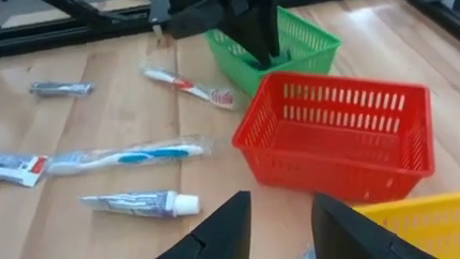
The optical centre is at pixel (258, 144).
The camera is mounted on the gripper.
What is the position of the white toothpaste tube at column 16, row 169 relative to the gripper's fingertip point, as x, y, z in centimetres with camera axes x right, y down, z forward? (-25.4, 0.6, 24.3)
